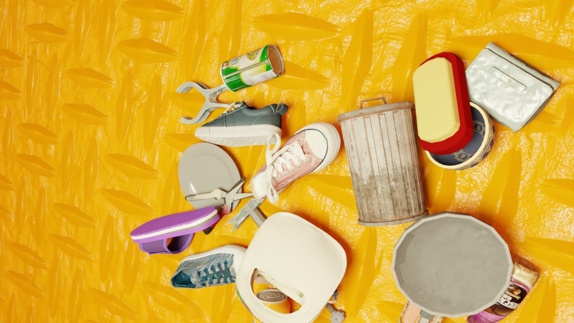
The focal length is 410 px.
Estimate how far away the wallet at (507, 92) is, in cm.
66.2
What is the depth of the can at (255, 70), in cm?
85.9
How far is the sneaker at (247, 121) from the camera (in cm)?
87.1
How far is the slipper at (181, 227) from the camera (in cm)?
95.4
